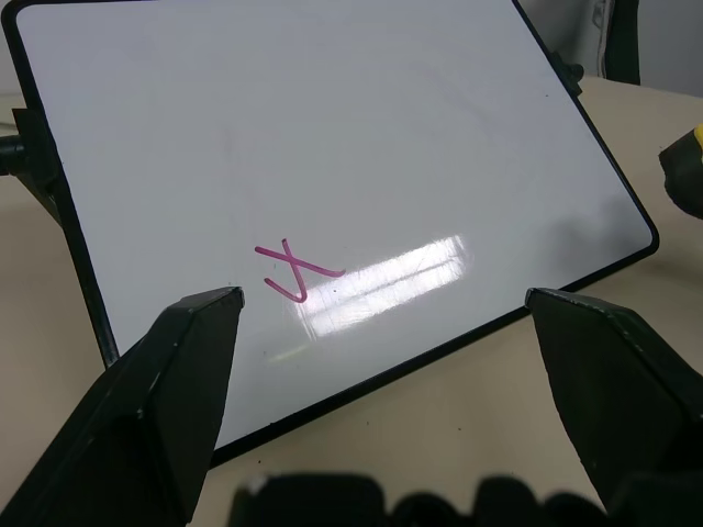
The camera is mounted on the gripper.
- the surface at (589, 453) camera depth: 7.8 cm
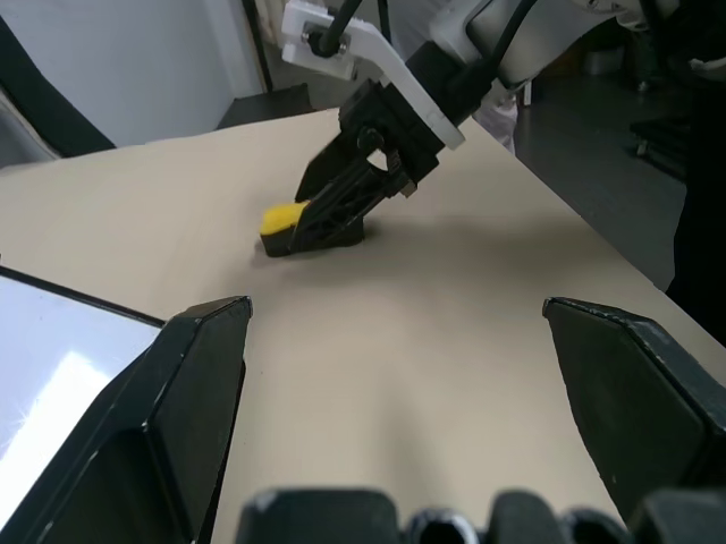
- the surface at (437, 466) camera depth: 16.4 cm
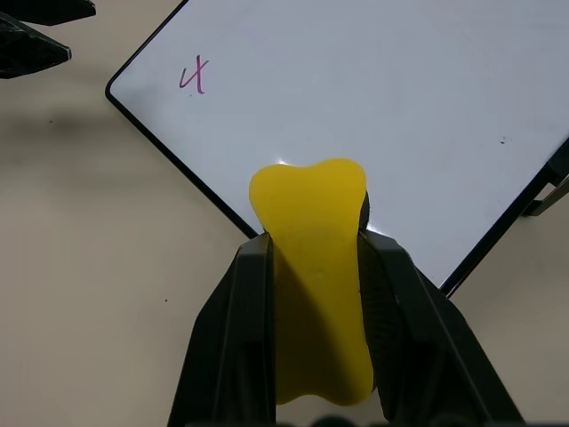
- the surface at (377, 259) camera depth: 7.7 cm
